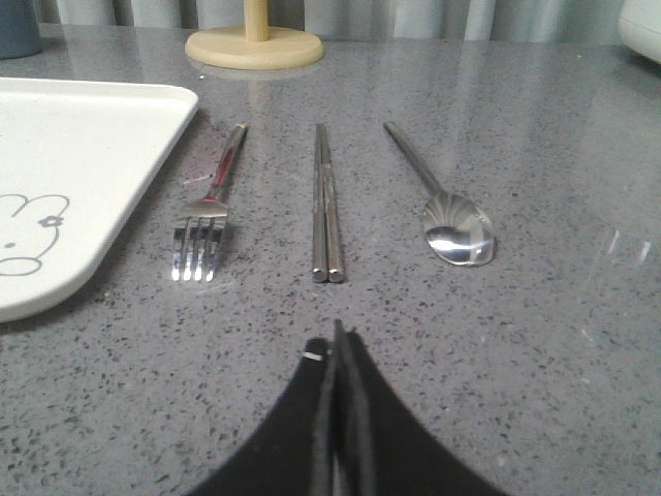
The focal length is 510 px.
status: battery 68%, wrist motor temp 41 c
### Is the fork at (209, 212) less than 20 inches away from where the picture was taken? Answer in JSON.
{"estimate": true}

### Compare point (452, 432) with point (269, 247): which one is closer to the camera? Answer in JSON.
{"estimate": "point (452, 432)"}

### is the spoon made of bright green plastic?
no, it's shiny silver metal

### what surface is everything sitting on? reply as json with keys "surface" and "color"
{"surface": "speckled stone-like countertop", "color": "grey"}

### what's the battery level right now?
68%

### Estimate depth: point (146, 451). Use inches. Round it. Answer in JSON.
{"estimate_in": 6}

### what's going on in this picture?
a fork, a pair of metal chopsticks and a spoon are laid out in a row beside a white tray, with a dark gripper at the bottom of the view.

